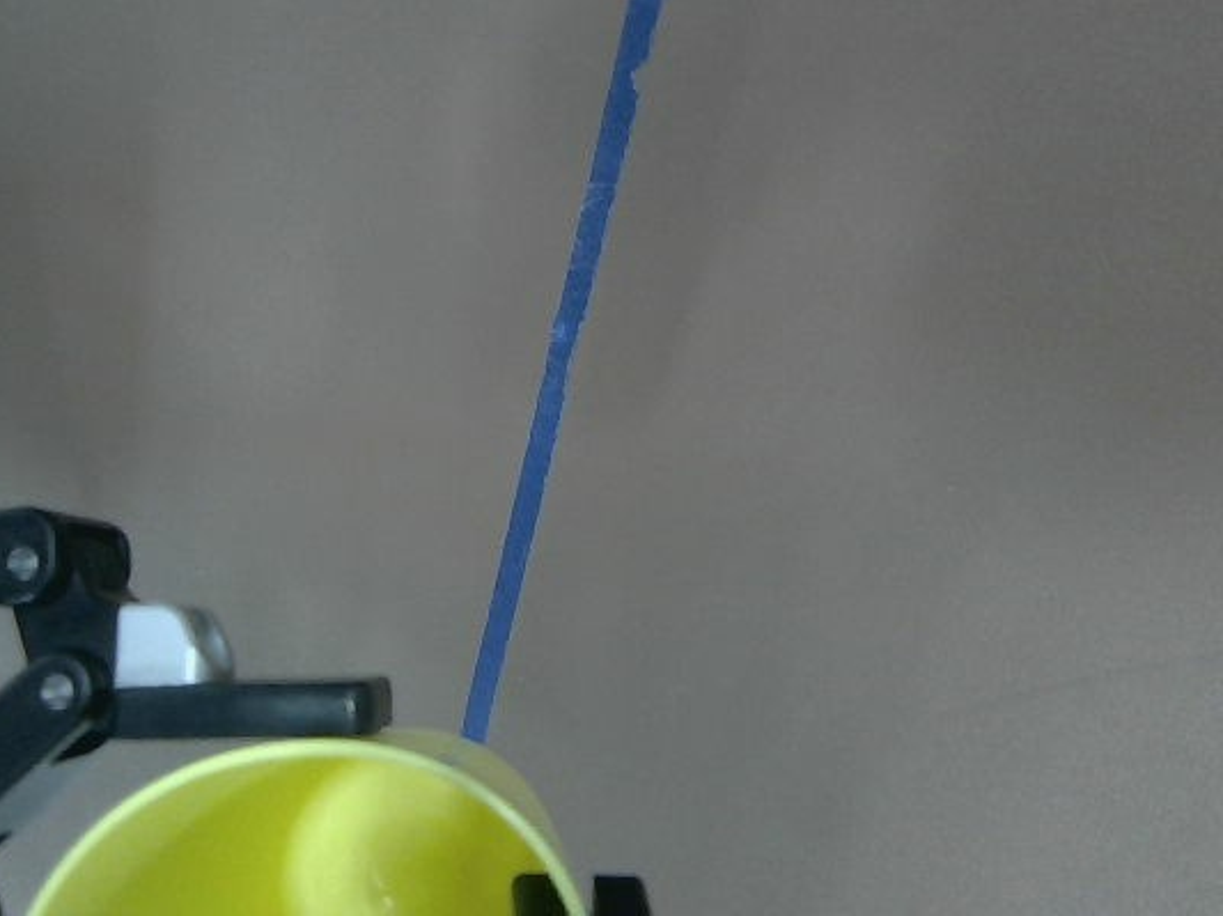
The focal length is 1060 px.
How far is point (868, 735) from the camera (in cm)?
31.3
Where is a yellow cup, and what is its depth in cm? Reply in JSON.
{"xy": [393, 823], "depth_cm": 21.2}
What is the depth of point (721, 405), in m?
0.314
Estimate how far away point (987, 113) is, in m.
0.259
